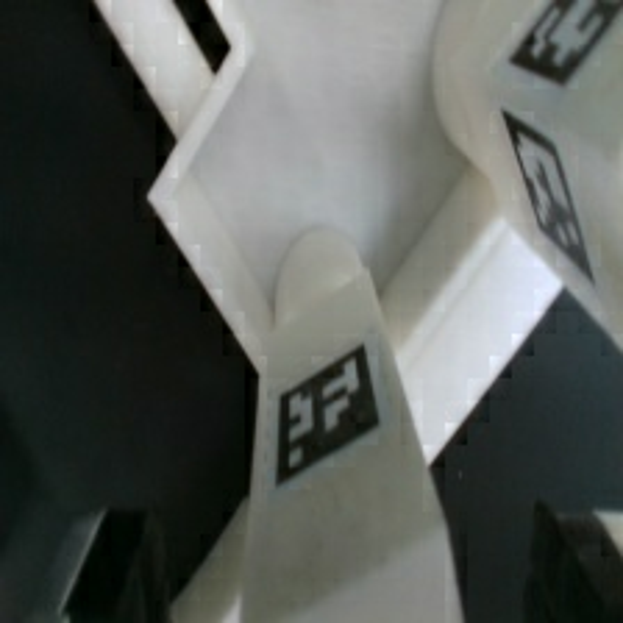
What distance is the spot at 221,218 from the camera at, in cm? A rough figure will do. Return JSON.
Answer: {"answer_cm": 14}
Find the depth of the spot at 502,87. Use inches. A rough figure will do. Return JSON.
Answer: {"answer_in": 4}
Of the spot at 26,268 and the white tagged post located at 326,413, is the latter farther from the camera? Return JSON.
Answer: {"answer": false}
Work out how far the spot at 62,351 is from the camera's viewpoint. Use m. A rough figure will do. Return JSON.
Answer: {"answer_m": 0.15}
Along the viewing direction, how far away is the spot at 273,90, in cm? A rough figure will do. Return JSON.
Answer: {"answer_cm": 14}
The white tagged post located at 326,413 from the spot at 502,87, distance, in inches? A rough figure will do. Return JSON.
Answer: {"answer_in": 2}
